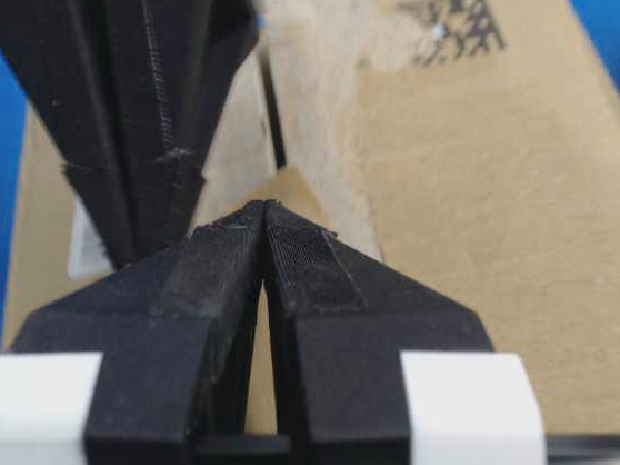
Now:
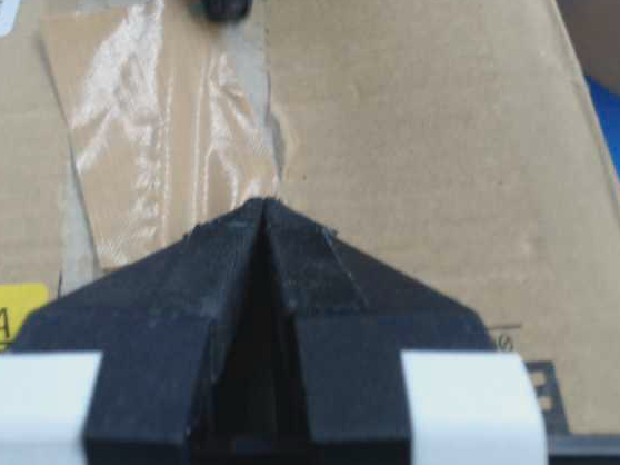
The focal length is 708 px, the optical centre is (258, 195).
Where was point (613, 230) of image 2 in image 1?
out of view
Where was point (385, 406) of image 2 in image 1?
on the gripper
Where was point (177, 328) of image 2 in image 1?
on the gripper
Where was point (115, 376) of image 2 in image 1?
on the gripper
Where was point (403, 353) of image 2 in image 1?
on the gripper
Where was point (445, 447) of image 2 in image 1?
on the gripper
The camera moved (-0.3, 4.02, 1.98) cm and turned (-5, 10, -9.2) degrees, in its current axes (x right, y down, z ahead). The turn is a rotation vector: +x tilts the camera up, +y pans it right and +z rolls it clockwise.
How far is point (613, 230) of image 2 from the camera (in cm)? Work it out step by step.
Same point in image 1: out of view, so can't triangulate
Estimated depth ≈ 14.4 cm
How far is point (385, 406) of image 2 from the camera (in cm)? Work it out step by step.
Same point in image 1: it moves with the camera, so can't triangulate
Estimated depth ≈ 6.2 cm
